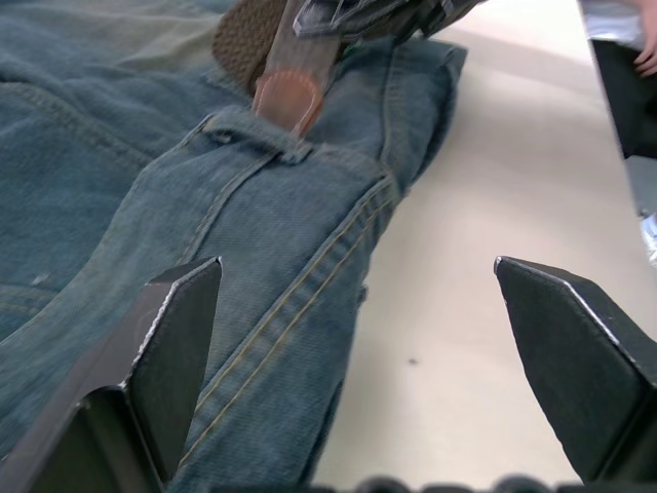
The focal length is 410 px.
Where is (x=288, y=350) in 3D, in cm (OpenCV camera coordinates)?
(-1.3, 3.4, 13.2)

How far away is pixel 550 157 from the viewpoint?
0.888 feet

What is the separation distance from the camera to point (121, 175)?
196mm

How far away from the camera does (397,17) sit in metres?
0.23

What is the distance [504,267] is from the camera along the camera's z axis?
0.326ft

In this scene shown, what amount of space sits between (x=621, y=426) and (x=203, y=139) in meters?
0.18

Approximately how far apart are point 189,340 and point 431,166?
20.2cm

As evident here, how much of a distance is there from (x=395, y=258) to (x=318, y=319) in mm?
67

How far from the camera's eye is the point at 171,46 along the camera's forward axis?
0.936 feet

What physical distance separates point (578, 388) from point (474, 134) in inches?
9.33

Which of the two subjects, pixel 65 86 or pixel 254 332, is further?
pixel 65 86

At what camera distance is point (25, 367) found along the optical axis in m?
0.13

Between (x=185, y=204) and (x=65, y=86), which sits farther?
(x=65, y=86)

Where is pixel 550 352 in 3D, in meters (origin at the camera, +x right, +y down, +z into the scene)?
(0.044, 0.021, 0.080)

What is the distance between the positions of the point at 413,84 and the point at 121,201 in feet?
0.62

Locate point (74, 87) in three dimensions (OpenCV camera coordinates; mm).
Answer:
(-147, -92, 231)

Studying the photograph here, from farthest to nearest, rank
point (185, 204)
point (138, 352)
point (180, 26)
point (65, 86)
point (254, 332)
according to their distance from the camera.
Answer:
point (180, 26), point (65, 86), point (185, 204), point (254, 332), point (138, 352)

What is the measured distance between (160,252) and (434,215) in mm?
139

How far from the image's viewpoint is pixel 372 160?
19.1 cm

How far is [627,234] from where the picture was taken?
8.98 inches

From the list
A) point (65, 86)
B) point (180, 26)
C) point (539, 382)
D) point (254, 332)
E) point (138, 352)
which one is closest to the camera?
point (138, 352)

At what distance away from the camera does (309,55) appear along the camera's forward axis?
0.666 feet

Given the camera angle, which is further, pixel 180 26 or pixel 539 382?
pixel 180 26
